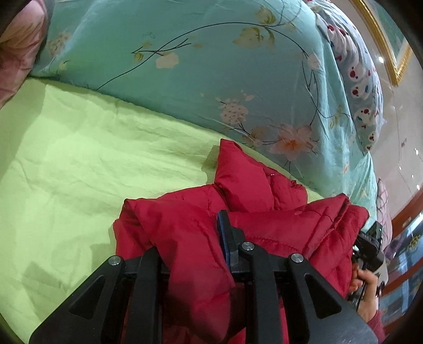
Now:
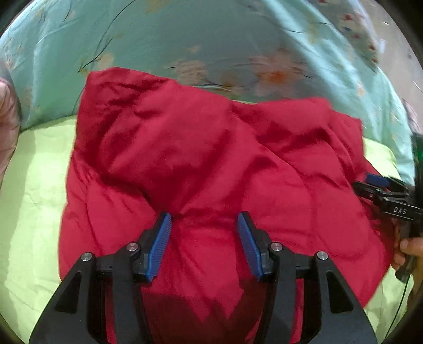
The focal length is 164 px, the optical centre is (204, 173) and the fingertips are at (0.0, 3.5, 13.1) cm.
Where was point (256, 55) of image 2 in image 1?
[288, 124]
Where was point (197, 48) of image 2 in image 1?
[251, 98]
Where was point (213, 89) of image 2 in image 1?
[241, 134]
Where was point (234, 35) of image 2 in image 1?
[283, 103]
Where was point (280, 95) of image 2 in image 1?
[286, 157]
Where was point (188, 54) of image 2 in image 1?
[242, 99]
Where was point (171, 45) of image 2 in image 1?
[234, 85]
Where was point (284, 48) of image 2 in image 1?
[310, 126]
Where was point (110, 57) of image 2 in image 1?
[175, 60]
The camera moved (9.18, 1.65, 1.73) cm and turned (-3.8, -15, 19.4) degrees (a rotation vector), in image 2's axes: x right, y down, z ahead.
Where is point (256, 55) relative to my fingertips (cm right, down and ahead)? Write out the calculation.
In image 1: (288, 124)
Lens distortion: significant, but it mostly cancels in the depth
Corrected for the turn = (288, 124) rotated by (3.8, 15, -19.4) degrees = (325, 63)
Shift in x = 325 - 256 = 69 px
Pixels from centre = 325 - 204 = 121 px
Depth = (focal length · move right - pixels from centre · move ahead) / shift = (164 · 9.18 - 121 · 1.73) / 69 = (1505.52 - 209.33) / 69 = 1296.19 / 69 = 18.8 cm
Right of the camera ≈ 7.8 cm
Down from the camera ≈ -17.5 cm
Offset = (right, down, depth) - fingertips = (7.8, -17.5, 18.8) - (0.0, 3.5, 13.1) = (7.8, -21.0, 5.7) cm
Is that point where the fingertips would close? no
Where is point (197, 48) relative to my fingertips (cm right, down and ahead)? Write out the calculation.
In image 1: (251, 98)
Lens distortion: too large to triangulate
Depth ≈ 17.8 cm
Right of the camera ≈ -0.9 cm
Down from the camera ≈ -17.3 cm
Offset = (right, down, depth) - fingertips = (-0.9, -17.3, 17.8) - (0.0, 3.5, 13.1) = (-0.9, -20.8, 4.7) cm
Is that point where the fingertips would close? no
